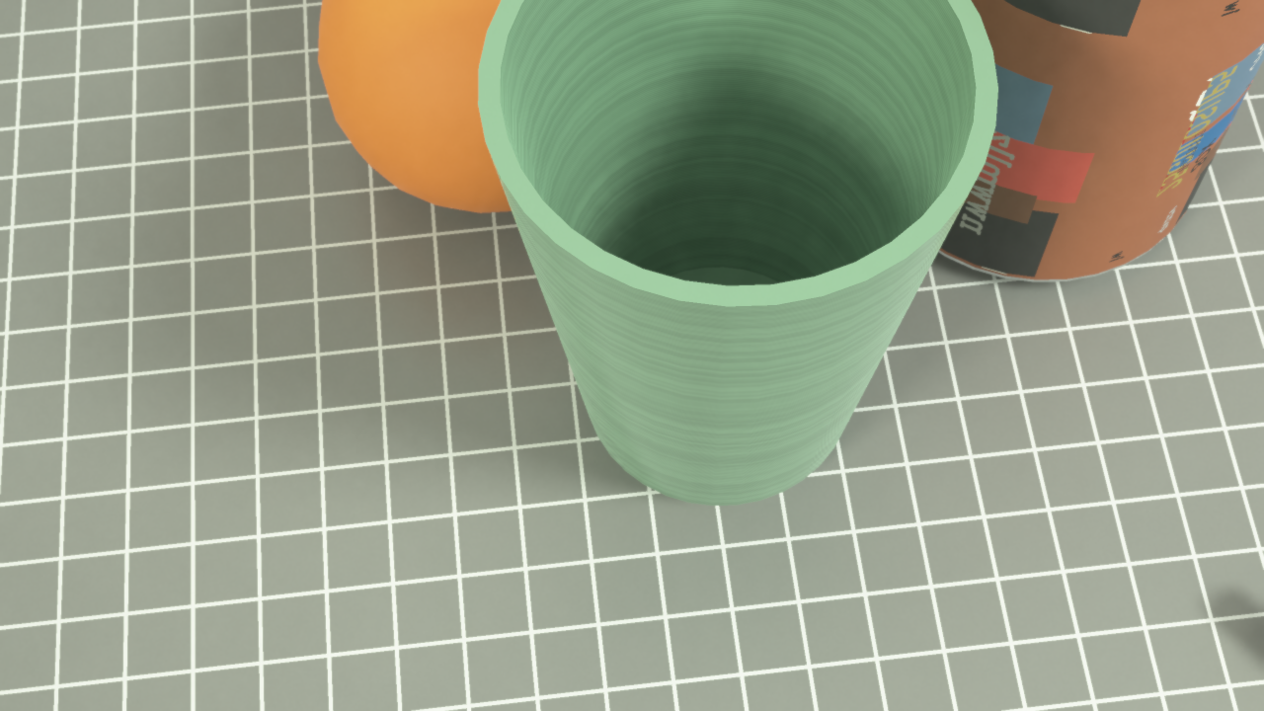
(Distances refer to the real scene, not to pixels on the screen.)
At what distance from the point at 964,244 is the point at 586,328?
0.325 ft

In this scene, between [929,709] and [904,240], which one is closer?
[904,240]

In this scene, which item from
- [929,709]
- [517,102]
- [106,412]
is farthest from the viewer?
[106,412]

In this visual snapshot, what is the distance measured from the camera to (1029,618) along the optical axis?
30.4 centimetres

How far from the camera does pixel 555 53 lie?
0.262 m

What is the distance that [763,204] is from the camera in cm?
31.3

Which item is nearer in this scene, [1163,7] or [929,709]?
[1163,7]

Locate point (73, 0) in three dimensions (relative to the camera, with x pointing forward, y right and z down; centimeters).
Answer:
(36.7, -11.6, -7.4)

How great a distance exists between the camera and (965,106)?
24.4 centimetres

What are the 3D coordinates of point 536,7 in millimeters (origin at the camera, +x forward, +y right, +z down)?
(251, -14, -49)

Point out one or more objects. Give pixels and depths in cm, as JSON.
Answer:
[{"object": "cup", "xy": [733, 198], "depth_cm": 31.4}]

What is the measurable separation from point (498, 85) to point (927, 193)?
0.219 ft

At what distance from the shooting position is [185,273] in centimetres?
33.7

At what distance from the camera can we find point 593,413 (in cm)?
30.1

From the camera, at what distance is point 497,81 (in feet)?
0.789

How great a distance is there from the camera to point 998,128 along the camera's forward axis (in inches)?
11.44

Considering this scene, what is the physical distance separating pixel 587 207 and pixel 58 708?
4.86 inches

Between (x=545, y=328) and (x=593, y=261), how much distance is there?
10.4 centimetres
